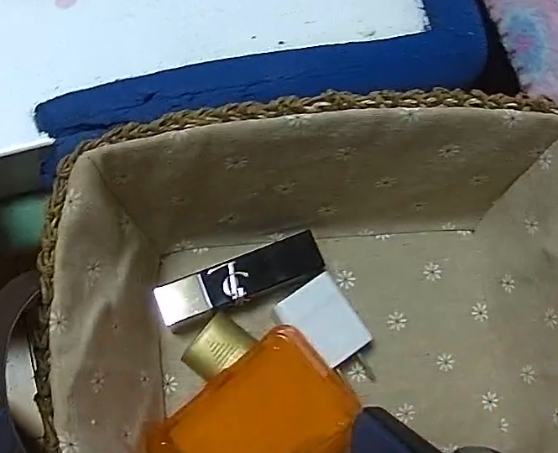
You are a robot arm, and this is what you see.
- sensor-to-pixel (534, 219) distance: 27.8 cm
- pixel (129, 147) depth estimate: 22.8 cm
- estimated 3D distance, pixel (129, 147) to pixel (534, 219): 18.5 cm
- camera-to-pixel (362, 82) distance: 26.6 cm
